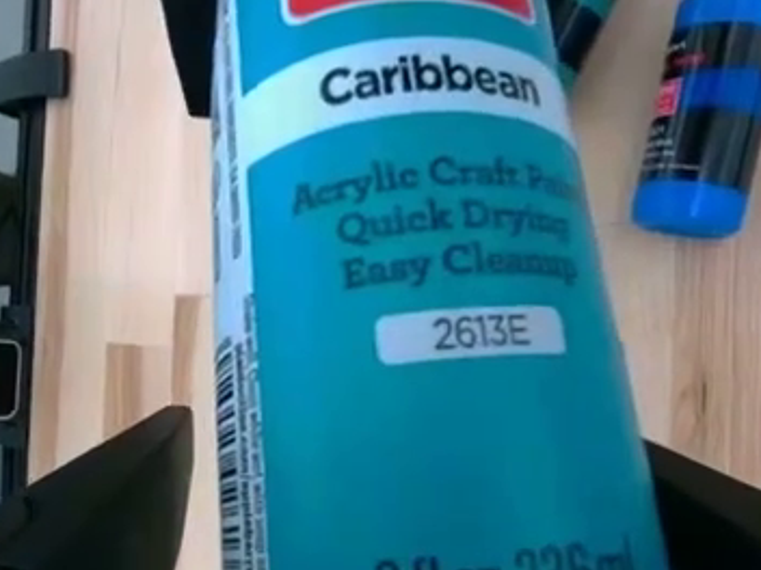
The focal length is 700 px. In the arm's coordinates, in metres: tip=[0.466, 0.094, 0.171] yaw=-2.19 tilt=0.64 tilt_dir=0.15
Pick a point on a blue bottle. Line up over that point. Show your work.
Blue bottle: at (733, 16)
Spot straight below the gripper: (376, 438)
Offset right in the image: about 0.064 m
Offset up in the image: about 0.123 m
Image right, in the arm's axes = (cos(yaw), sin(yaw)) = (cos(-2.19), sin(-2.19)) = (-0.580, -0.814)
Image up, in the arm's axes = (-sin(yaw), cos(yaw)) = (0.814, -0.580)
Move = offset right * image right + offset up * image up = 0.064 * (-0.580, -0.814) + 0.123 * (0.814, -0.580) = (0.063, -0.123) m
Goal = tip + move = (0.466, 0.094) + (0.063, -0.123) = (0.529, -0.029) m
Length of the move = sqrt(0.063^2 + (-0.123)^2) = 0.138 m
Lined up already (within 0.02 m)? 0.138 >= 0.02, so no
